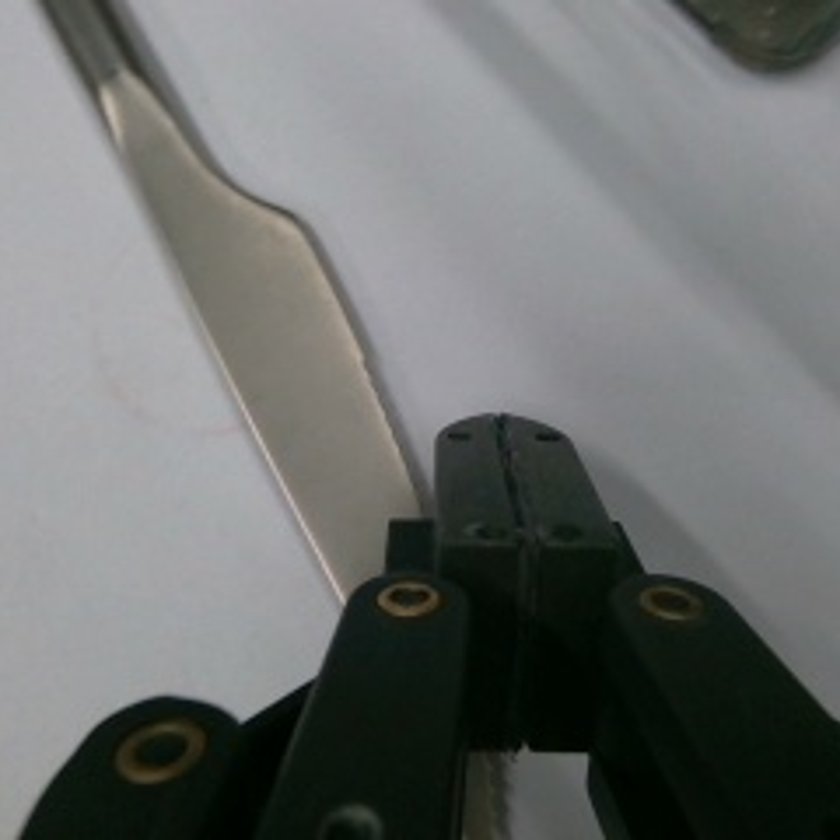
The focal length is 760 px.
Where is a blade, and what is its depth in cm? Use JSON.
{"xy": [246, 257], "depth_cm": 12.3}
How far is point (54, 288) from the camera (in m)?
0.12
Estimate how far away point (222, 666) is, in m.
0.11
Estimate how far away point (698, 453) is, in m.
0.11
